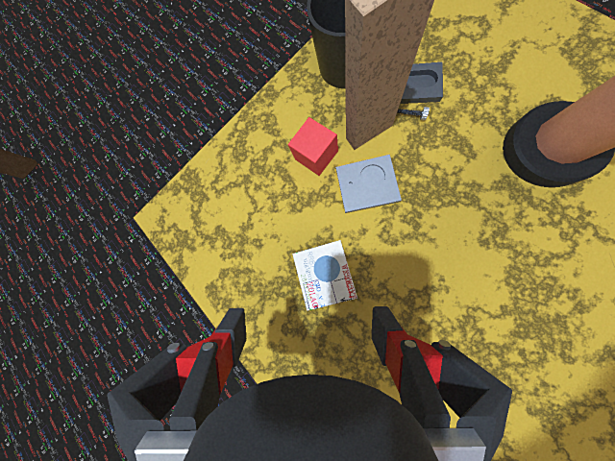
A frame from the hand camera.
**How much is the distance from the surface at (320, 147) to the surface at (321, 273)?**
~14.1 cm

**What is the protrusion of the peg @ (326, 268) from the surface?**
~0.8 cm

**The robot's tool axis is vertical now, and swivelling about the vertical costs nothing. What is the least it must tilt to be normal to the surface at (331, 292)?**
~0 degrees

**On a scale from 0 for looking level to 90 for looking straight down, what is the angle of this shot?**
~77 degrees

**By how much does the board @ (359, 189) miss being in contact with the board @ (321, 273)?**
~3.5 cm

